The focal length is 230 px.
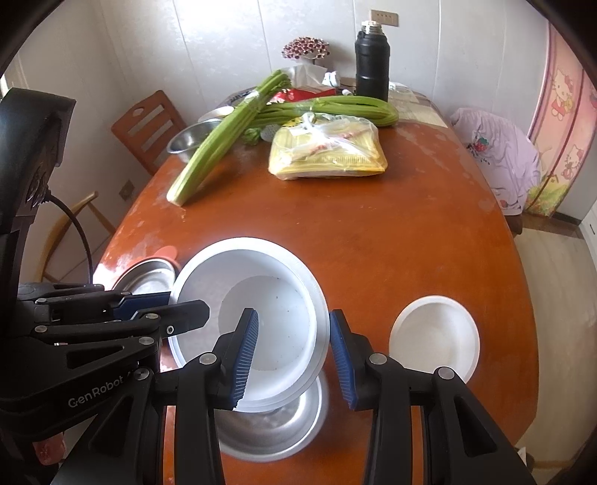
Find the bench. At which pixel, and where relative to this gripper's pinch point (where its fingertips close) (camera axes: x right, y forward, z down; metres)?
(373, 242), offset (0.113, 0.192, -0.055)

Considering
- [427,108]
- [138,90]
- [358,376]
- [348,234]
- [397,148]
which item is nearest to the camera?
[358,376]

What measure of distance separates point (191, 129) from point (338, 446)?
72.4 cm

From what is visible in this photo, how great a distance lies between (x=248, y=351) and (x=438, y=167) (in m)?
0.511

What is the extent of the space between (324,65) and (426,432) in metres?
1.162

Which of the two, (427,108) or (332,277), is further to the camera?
(427,108)

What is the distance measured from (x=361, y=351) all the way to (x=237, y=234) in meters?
0.309

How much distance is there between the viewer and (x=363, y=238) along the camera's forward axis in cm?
32.7

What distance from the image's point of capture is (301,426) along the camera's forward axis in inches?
7.42

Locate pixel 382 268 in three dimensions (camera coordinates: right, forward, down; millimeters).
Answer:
(119, 297, 18)

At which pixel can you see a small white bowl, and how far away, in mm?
(434, 335), 227 mm

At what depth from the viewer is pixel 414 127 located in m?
0.508

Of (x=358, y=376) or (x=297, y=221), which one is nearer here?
(x=358, y=376)

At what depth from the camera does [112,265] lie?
1.210ft

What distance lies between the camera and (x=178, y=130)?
41.29 inches

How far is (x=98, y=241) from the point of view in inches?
33.18

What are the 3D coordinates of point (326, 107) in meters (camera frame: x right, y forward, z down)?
(0.073, 0.448, -0.339)

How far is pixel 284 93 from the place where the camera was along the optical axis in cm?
50.5

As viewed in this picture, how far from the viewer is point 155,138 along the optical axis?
93.5cm

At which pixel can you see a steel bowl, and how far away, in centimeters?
(275,428), 20.0 centimeters
